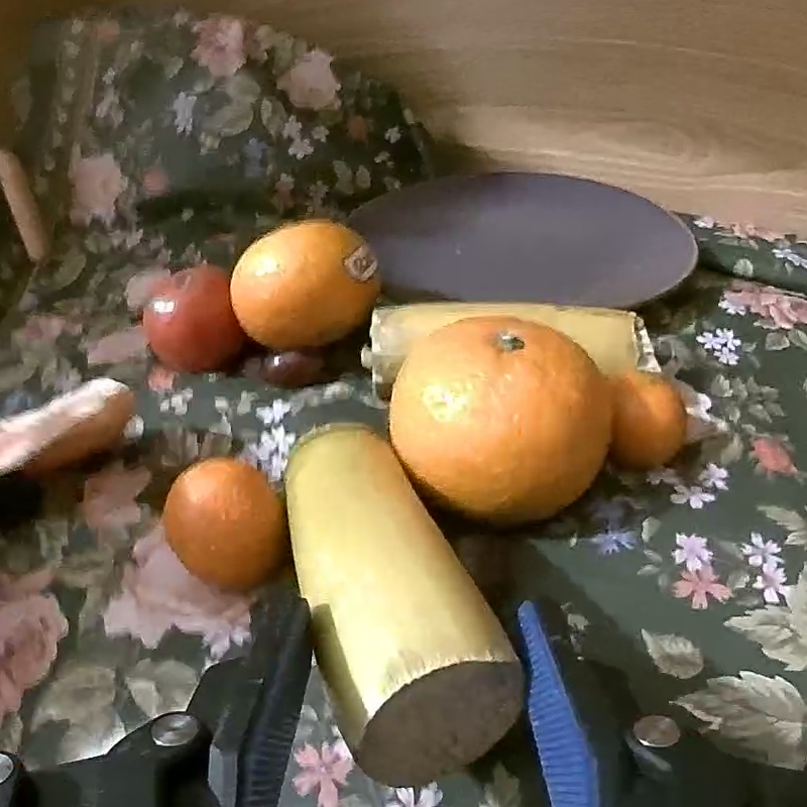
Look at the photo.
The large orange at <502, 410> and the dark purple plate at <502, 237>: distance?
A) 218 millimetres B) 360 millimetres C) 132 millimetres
A)
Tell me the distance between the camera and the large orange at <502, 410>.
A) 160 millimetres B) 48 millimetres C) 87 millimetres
A)
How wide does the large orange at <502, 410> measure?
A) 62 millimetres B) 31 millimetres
A)
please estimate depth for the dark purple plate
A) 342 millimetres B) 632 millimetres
A)
